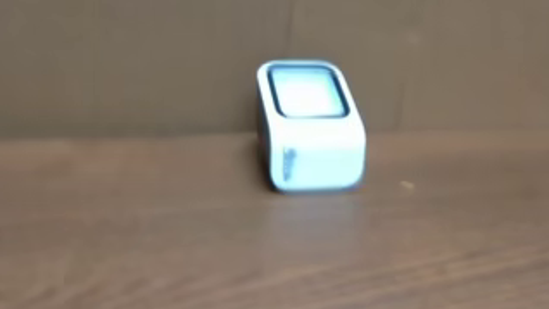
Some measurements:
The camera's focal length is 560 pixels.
> Is the gap between the camera and the brown cardboard wall near (x=80, y=4) smaller than 25 cm? True or false?
False.
> Is the gap between the camera and the scanner near (x=313, y=125) smaller than 20 cm? True or false?
False.
> Is the gap between the camera and pixel (x=182, y=50) smaller than 90 cm? True or false?
True.
> Is the gap between the camera and pixel (x=423, y=218) smaller than 32 cm? True or false?
False.
> Is the gap between the camera and pixel (x=254, y=104) smaller than 30 cm? True or false?
False.
